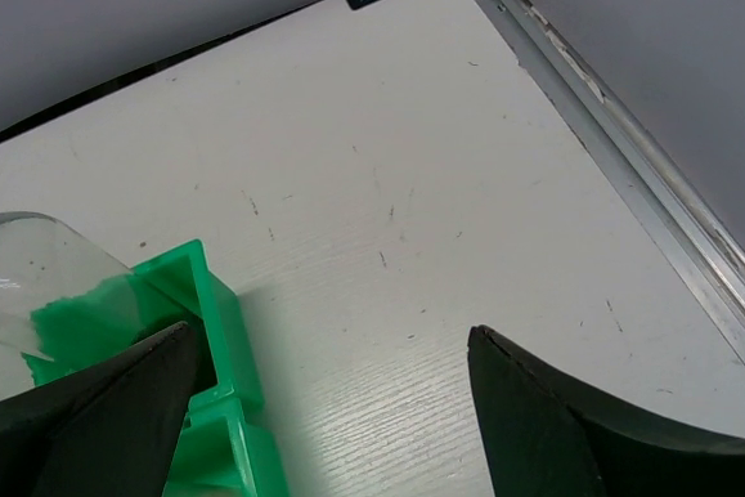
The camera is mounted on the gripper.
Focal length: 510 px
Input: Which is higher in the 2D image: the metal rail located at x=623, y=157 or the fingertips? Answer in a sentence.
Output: In the 2D image, the metal rail located at x=623, y=157 appears higher than the fingertips.
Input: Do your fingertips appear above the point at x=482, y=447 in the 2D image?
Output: Yes.
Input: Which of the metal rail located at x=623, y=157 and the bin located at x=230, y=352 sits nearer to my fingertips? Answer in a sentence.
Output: The bin is the nearer one.
